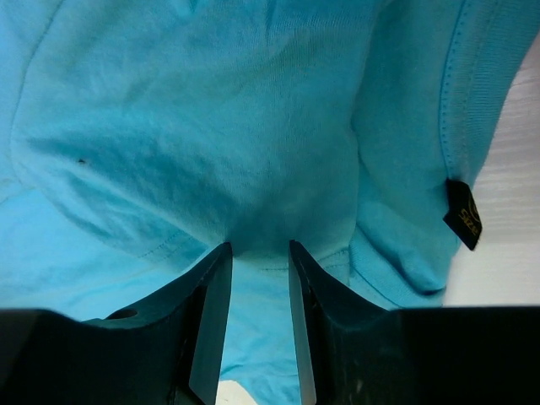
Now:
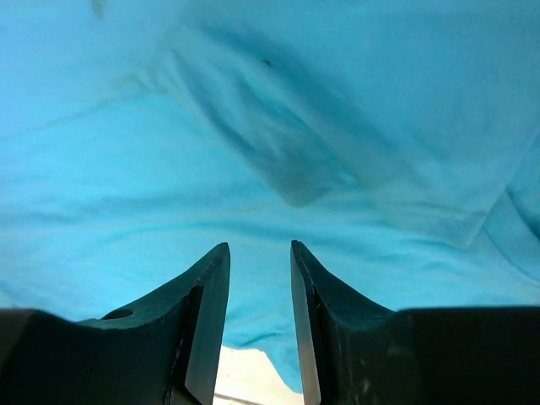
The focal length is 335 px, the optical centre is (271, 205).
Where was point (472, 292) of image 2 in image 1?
hidden
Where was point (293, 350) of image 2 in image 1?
[256, 379]
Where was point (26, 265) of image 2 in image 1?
hidden
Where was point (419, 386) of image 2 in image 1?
on the gripper
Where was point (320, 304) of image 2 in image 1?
on the gripper
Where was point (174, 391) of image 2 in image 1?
on the gripper
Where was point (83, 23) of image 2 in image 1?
out of view
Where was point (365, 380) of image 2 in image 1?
on the gripper
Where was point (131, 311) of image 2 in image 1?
on the gripper
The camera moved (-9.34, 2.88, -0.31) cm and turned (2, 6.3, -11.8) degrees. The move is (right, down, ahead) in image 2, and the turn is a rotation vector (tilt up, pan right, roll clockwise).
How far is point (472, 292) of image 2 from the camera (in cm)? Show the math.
Match in image 1: hidden, so can't triangulate
Estimated depth ≈ 19.4 cm
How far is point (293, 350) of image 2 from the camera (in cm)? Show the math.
Match in image 1: (256, 379)
Lens distortion: small
Without the rotation = (256, 379) rotated by (-2, -6.3, 11.8) degrees = (180, 386)
Disparity in x = 180 - 293 = -113 px
Pixels from centre = 180 - 271 = -91 px
Depth = (focal length * move right - pixels from centre * move ahead) / disparity = (335 * (-9.34) - (-91) * (-0.31)) / (-113) = (-3128.9 - 28.21) / (-113) = -3157.11 / (-113) = 27.9 cm
